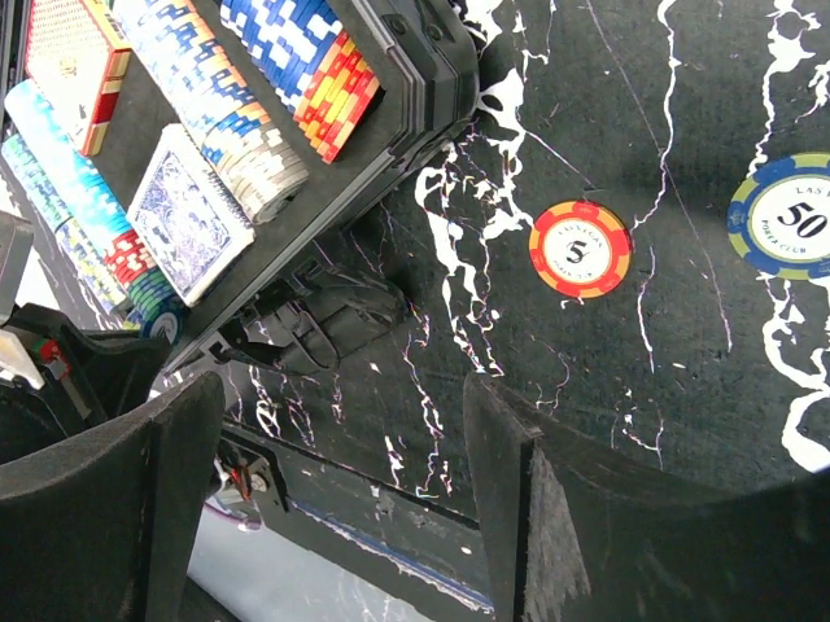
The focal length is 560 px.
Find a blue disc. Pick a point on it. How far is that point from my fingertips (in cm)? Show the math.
Where the fingertips would meet: at (339, 383), depth ≈ 14.9 cm
Blue disc: at (809, 213), depth ≈ 16.8 cm
Ahead = object depth − fingertip depth = 16.8 − 14.9 = 1.9 cm
Right of the fingertips ≈ 14.1 cm
Down from the fingertips ≈ -4.9 cm
Distance = √(ahead² + right² + down²) = √(1.9² + 14.1² + (-4.9)²) = 15.0 cm
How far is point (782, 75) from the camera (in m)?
0.16
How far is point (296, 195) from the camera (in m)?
0.24
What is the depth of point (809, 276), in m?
0.17
